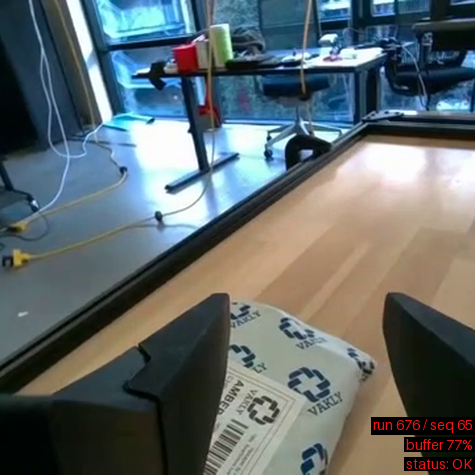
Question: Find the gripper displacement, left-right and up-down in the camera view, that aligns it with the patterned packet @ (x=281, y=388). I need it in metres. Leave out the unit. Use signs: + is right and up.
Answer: (-0.001, -0.111)

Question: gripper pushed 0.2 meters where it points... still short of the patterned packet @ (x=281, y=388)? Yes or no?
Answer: no

